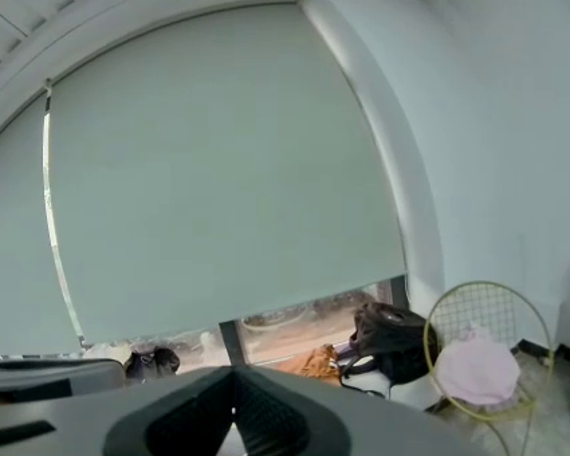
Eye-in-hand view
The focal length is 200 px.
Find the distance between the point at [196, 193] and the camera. I'd say 0.800m.
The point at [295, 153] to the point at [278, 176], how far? Approximately 0.133m.
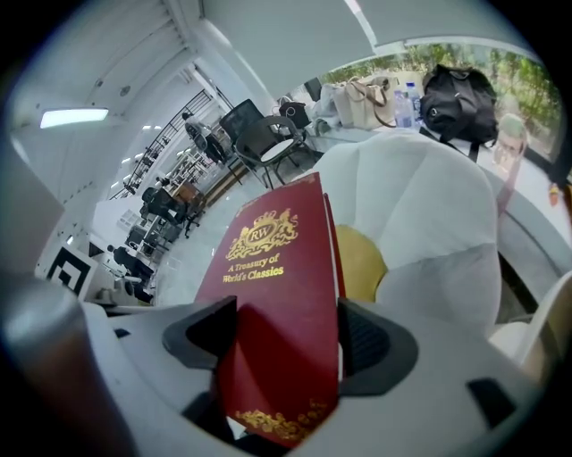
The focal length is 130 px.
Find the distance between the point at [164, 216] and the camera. I'd say 2.009m.
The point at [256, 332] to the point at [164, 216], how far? Approximately 2.991m.
